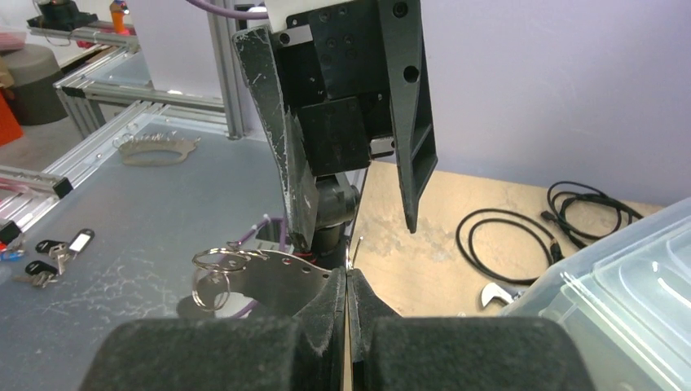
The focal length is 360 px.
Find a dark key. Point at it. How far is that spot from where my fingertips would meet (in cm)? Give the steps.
Where the fingertips would meet: pixel (347, 263), depth ~ 14.8 cm
Dark key: pixel (37, 266), depth ~ 50.5 cm
Forward = object depth - fingertip depth = 50.5 - 14.8 = 35.7 cm
Right of the fingertips ~ -45.3 cm
Down from the fingertips ~ 7.0 cm
Distance = sqrt(forward**2 + right**2 + down**2) = sqrt(35.7**2 + (-45.3)**2 + 7.0**2) = 58.1 cm
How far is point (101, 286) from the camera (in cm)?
49.4
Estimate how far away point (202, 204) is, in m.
0.63
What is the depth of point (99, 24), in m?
1.29
